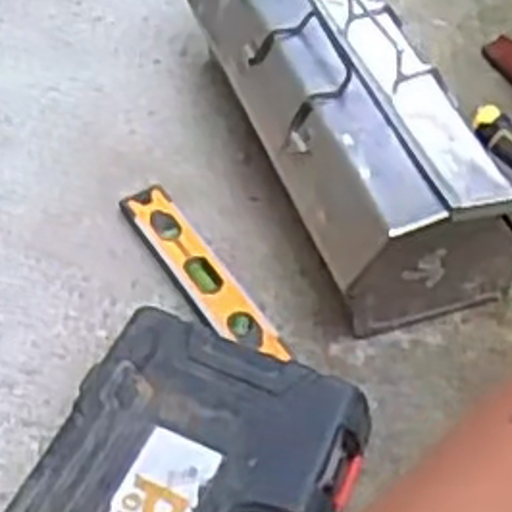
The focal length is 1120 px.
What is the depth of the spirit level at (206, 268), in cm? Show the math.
Endpoints: (143, 189), (281, 360)
Actual size ≈ 18.3 cm
Size in the image = √((281 − 143)² + (360 − 189)²) = 220 px
Distance from the camera = focal length × actual size ÷ size in the image = 1120 × 18.3 ÷ 220 = 93.2 cm
